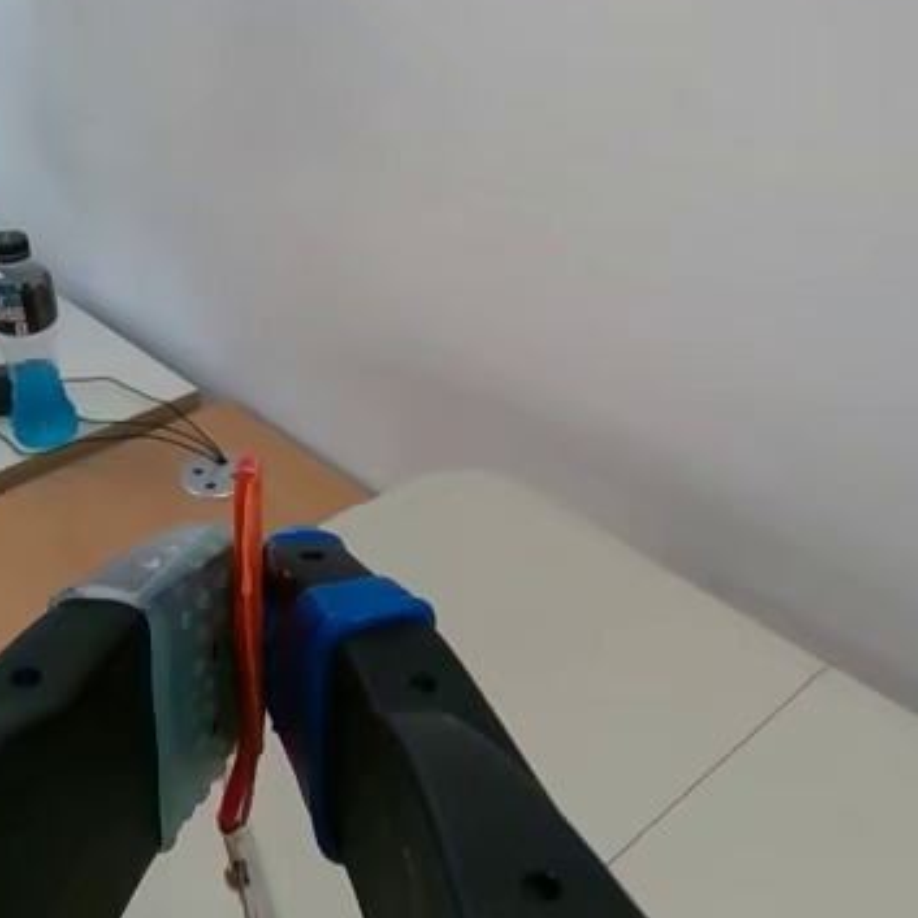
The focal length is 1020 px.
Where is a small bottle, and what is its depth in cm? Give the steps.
Pixel: (22, 305)
Edge pixels: (6, 233), (54, 449)
Span in the image = √((54 − 6)² + (449 − 233)²) = 221 px
Actual span ≈ 22.7 cm
Distance from the camera = focal length × actual span / span in the image = 1020 × 22.7 / 221 = 104.8 cm
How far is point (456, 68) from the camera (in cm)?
74.9
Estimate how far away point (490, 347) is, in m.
0.85
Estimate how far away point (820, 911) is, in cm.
45.0
